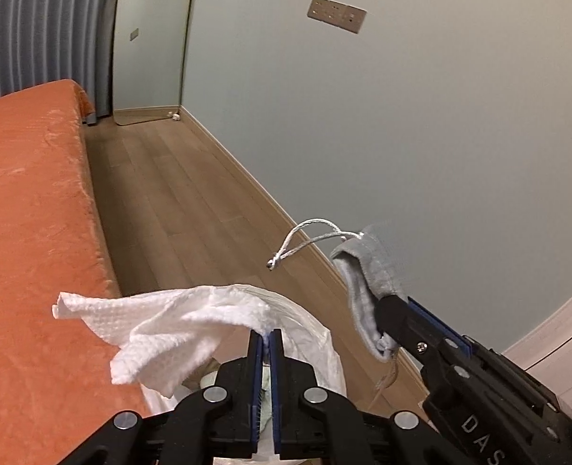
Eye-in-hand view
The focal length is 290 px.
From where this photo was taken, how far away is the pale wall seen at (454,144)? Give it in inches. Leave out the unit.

26.4

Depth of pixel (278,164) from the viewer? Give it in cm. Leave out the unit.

125.9

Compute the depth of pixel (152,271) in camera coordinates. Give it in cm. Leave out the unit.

95.8

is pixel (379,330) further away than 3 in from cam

Yes.

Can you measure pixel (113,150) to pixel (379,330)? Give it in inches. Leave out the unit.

67.8

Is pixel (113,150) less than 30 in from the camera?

No.

